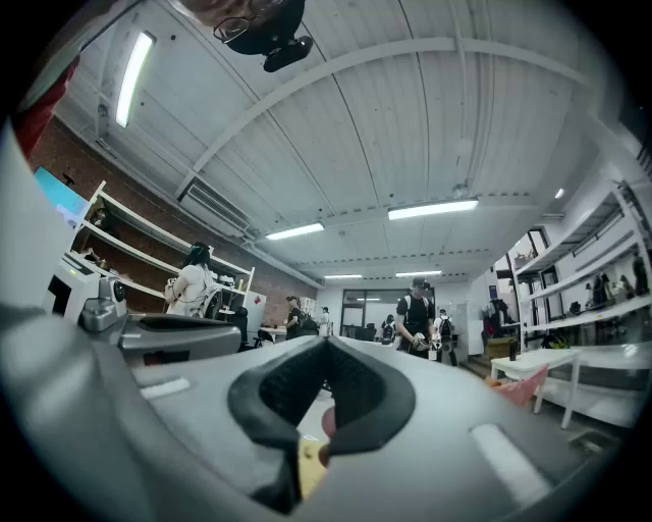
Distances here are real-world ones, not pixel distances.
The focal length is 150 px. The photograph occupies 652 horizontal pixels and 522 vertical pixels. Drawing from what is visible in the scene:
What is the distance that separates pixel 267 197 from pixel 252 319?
2269 mm

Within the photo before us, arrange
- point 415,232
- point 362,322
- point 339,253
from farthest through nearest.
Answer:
point 362,322 → point 339,253 → point 415,232

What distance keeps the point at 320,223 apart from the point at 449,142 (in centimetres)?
193.7

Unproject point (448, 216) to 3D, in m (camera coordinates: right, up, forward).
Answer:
(2.004, 0.732, 2.103)

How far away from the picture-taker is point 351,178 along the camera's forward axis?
5.903 ft

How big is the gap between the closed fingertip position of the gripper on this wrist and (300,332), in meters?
2.539

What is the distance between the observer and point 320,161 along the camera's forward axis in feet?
5.271

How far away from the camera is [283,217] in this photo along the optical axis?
8.756 feet

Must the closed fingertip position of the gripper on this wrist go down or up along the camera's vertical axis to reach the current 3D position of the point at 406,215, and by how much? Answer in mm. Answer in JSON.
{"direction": "up", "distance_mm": 625}

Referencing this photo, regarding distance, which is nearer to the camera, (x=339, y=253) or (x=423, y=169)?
(x=423, y=169)

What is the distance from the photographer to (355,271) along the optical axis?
4.711 metres

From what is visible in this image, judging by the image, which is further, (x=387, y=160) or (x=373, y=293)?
(x=373, y=293)

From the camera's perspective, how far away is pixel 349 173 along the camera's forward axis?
68.08 inches

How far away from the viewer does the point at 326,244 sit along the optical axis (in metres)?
3.417

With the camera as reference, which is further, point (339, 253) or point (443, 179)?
point (339, 253)

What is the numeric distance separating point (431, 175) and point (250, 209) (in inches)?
113.19

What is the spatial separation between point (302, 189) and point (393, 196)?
130.5 centimetres

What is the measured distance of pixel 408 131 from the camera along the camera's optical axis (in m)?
1.129

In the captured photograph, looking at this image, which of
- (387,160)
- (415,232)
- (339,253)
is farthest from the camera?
(339,253)

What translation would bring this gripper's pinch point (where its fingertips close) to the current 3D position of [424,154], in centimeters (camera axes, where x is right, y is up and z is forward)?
(106.1, 122.2, 120.6)

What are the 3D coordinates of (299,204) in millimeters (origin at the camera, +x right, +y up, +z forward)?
(-474, 899, 2330)

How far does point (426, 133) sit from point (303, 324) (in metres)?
3.034

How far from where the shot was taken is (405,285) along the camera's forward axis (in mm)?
4742

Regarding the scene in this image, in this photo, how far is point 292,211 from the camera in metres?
2.507

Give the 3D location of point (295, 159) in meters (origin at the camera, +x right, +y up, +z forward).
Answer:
(-0.388, 1.200, 1.595)

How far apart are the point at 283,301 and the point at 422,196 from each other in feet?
13.480

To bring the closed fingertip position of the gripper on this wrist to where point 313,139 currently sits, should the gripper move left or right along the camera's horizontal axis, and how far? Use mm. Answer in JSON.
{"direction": "left", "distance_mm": 155}
